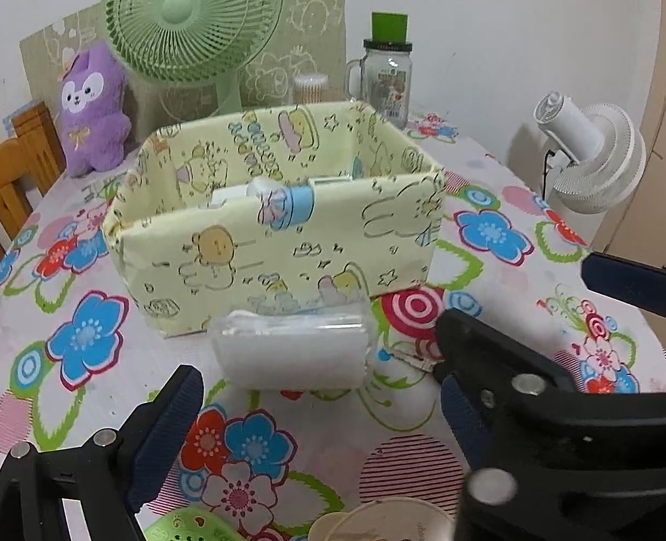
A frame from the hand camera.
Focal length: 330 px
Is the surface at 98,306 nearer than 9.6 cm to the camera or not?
no

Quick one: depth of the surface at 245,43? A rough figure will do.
30 cm

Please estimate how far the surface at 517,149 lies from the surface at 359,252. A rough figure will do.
77 cm

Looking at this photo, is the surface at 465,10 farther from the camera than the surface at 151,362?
yes

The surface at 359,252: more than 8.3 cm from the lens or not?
yes

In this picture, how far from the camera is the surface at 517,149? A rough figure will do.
73 cm

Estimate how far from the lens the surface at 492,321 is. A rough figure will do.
22 cm

